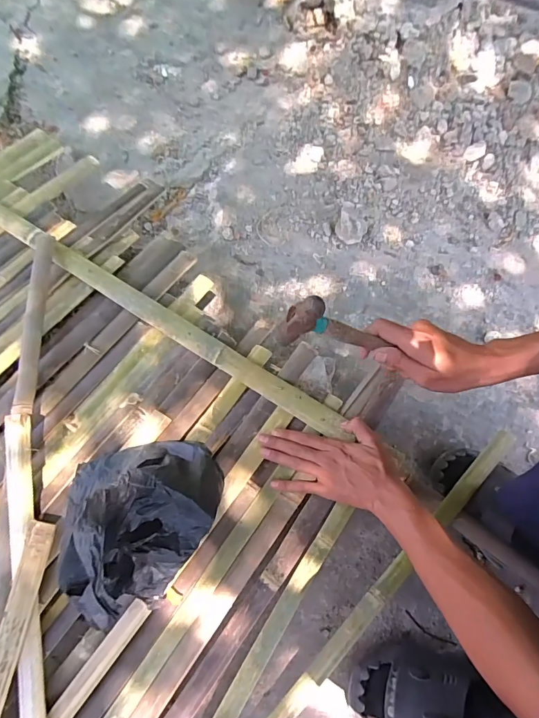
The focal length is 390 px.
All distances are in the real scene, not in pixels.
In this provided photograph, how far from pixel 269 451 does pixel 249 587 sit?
0.606ft

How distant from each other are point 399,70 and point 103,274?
835 millimetres

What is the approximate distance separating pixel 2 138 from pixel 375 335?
1.05 metres

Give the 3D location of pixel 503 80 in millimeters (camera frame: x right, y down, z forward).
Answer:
(580, -649, 1066)

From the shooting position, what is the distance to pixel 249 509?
1.723 ft

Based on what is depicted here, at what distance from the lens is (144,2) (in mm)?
1354

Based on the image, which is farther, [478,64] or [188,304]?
[478,64]

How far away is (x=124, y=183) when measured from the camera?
99.5 cm

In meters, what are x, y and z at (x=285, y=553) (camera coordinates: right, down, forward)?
(0.024, 0.272, 0.495)

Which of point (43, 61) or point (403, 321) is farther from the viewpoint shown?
point (43, 61)

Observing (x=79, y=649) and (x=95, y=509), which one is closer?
(x=95, y=509)

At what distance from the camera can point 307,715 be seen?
0.45 meters

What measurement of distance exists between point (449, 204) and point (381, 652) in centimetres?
87.5

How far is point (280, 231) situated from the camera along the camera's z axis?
870 millimetres

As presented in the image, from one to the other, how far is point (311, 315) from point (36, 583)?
475 millimetres

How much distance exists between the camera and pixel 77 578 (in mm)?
437

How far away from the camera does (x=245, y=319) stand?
2.519 ft

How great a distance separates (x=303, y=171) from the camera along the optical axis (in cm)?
94.2

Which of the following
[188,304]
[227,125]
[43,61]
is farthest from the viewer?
[43,61]

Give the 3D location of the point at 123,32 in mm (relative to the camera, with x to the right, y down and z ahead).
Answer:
(-374, -831, 1293)

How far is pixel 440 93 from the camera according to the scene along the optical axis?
102.5 centimetres

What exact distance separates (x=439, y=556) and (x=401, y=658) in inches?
8.63

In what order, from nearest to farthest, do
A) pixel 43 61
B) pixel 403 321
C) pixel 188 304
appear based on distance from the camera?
pixel 188 304
pixel 403 321
pixel 43 61
